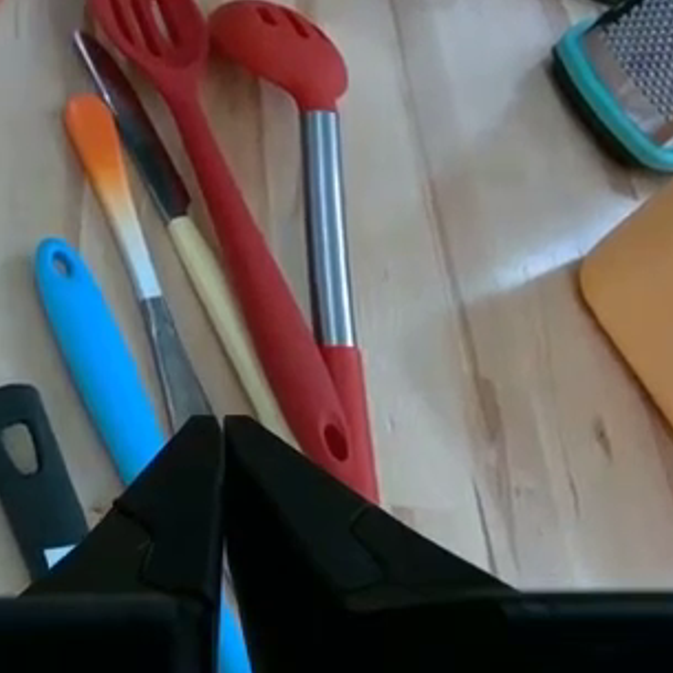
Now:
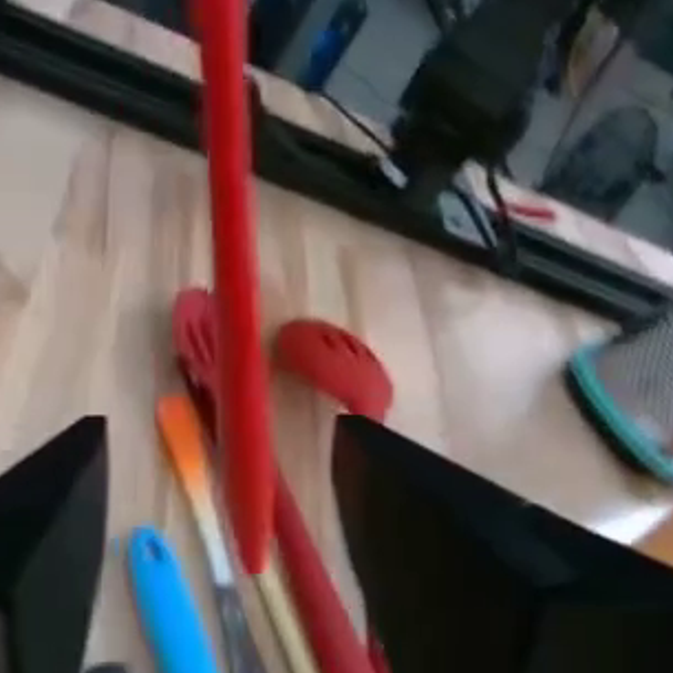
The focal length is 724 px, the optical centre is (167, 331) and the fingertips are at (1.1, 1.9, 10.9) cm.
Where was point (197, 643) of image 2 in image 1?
[119, 357]
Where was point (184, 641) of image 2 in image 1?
[101, 356]
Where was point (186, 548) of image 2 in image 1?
[106, 265]
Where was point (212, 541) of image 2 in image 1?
[137, 255]
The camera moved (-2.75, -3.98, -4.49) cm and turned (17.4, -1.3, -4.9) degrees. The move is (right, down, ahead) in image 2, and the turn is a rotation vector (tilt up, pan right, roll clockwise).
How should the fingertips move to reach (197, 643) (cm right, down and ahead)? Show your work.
Same point in image 1: (119, 357)
Lens distortion: small
With the camera's turn undone = (119, 357) rotated by (-17.4, 1.3, 4.9) degrees = (121, 582)
Disparity in x = 121 - 197 = -76 px
Pixels from centre = 121 - 167 = -46 px
Depth = (focal length * move right - pixels from centre * move ahead) / disparity = (724 * (-2.75) - (-46) * (-4.49)) / (-76) = (-1991 - 206.54) / (-76) = -2197.54 / (-76) = 28.9 cm
Right of the camera = (x - centre x) * depth / focal length = (197 - 167) * 28.9 / 724 = 1.2 cm
Down from the camera = (y - centre y) * depth / focal length = (643 - 331) * 28.9 / 724 = 12.5 cm
Offset = (right, down, depth) - fingertips = (1.2, 12.5, 28.9) - (1.1, 1.9, 10.9) = (0.1, 10.6, 18.0) cm
Between the fingers? no
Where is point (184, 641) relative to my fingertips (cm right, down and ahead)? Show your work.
Same point in image 1: (101, 356)
Lens distortion: small
With the camera's turn undone = (101, 356) rotated by (-17.4, 1.3, 4.9) degrees = (102, 580)
Disparity in x = 102 - 184 = -82 px
Pixels from centre = 102 - 167 = -65 px
Depth = (focal length * move right - pixels from centre * move ahead) / disparity = (724 * (-2.75) - (-65) * (-4.49)) / (-82) = (-1991 - 291.85) / (-82) = -2282.85 / (-82) = 27.8 cm
Right of the camera = (x - centre x) * depth / focal length = (184 - 167) * 27.8 / 724 = 0.7 cm
Down from the camera = (y - centre y) * depth / focal length = (641 - 331) * 27.8 / 724 = 11.9 cm
Offset = (right, down, depth) - fingertips = (0.7, 11.9, 27.8) - (1.1, 1.9, 10.9) = (-0.4, 10.0, 16.9) cm
Between the fingers? no
